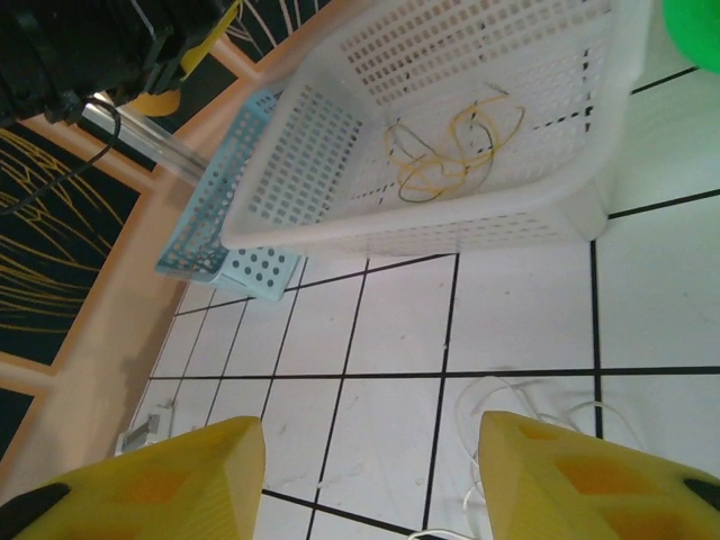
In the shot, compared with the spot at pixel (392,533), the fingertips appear higher.
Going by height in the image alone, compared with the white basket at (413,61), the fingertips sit lower.
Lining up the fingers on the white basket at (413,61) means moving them 51 mm right and 66 mm up.
